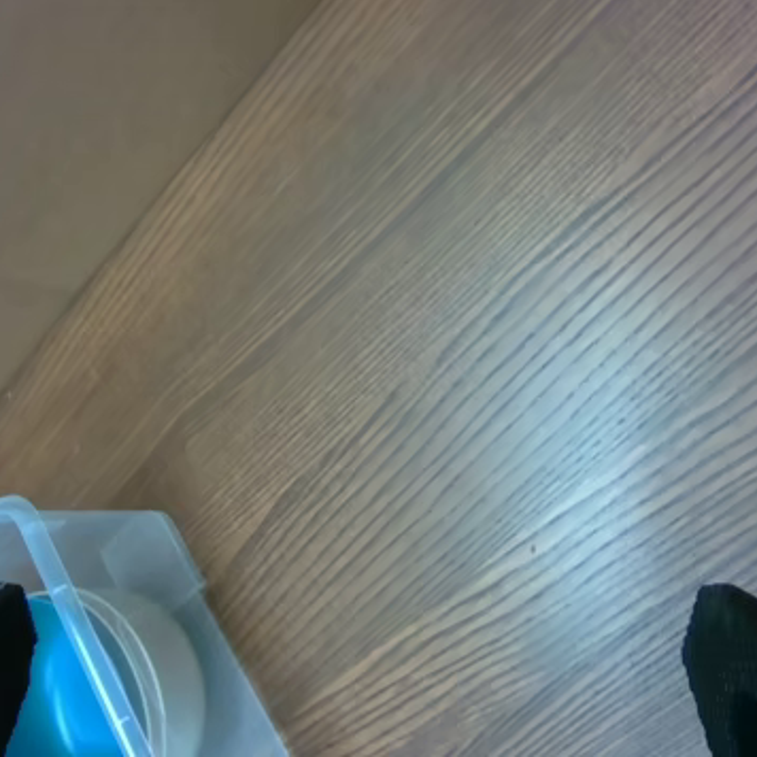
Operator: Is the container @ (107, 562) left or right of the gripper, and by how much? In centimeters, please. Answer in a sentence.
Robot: My estimate is 17.1 cm to the left.
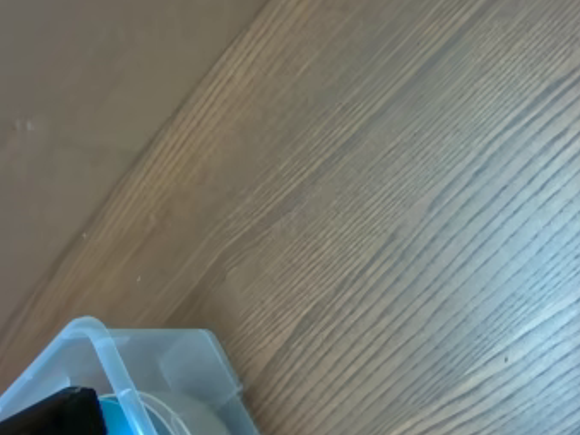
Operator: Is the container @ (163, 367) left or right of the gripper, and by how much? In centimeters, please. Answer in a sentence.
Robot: My estimate is 17.2 cm to the left.
